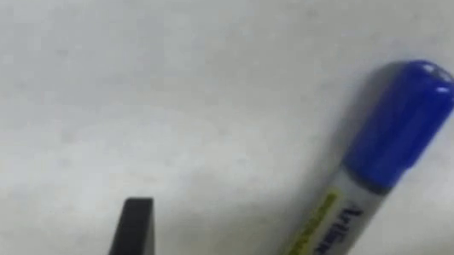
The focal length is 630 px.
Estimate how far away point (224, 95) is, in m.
0.19
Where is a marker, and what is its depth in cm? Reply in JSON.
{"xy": [419, 100], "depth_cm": 17.4}
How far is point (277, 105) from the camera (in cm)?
19.0
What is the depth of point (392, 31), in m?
0.18
